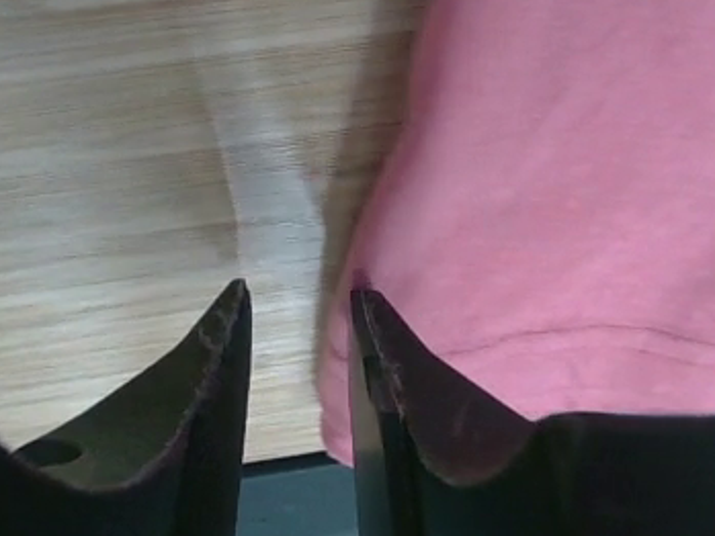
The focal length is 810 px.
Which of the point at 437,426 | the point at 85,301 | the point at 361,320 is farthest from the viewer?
the point at 85,301

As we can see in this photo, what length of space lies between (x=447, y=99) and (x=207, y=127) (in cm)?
4.0

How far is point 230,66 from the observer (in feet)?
0.41

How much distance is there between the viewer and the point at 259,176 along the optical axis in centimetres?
14.0

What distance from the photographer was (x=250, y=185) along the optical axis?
0.463 feet

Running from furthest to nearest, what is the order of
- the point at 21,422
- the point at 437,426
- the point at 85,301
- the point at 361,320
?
the point at 21,422
the point at 85,301
the point at 361,320
the point at 437,426

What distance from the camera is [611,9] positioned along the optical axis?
0.420 ft

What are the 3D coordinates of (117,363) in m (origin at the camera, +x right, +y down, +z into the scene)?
(-0.051, 0.020, 0.169)

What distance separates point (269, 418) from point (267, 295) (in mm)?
43

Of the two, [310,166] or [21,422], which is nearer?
[310,166]

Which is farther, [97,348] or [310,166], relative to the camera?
[97,348]

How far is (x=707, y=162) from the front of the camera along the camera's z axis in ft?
0.51

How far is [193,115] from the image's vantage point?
12.9cm

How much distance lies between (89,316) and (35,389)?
0.03 meters

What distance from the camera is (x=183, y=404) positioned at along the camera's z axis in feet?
0.30

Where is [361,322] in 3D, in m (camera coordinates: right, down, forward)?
(0.001, 0.008, 0.127)

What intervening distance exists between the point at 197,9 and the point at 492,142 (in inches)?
2.19

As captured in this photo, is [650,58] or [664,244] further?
[664,244]

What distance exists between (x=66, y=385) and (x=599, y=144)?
0.12 metres

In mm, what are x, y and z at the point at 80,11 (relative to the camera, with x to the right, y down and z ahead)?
(-40, -37, 112)

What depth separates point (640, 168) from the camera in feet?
0.50

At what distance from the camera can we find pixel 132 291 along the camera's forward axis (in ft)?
0.51
